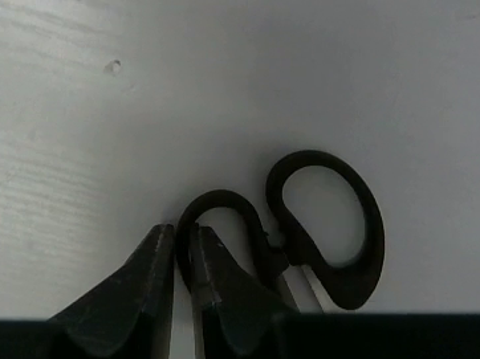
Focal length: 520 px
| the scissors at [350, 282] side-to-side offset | 0.048 m to the right |
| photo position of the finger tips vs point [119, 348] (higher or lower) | higher |
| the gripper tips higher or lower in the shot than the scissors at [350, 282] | higher |
